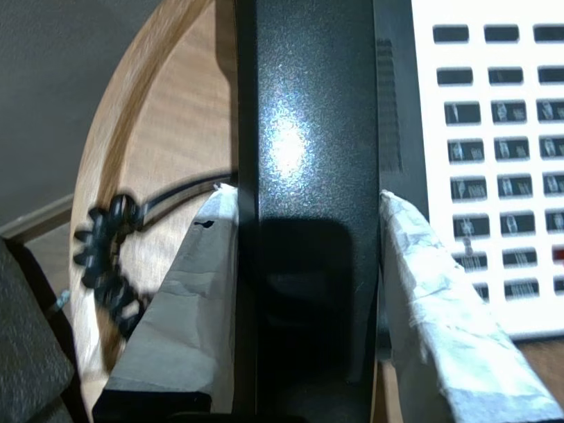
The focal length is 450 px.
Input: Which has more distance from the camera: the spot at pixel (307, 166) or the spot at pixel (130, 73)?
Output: The spot at pixel (130, 73).
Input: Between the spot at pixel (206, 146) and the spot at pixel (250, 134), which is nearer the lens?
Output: The spot at pixel (250, 134).
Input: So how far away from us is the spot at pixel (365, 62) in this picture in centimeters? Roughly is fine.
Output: 10 cm.
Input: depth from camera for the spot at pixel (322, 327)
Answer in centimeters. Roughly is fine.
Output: 10 cm.
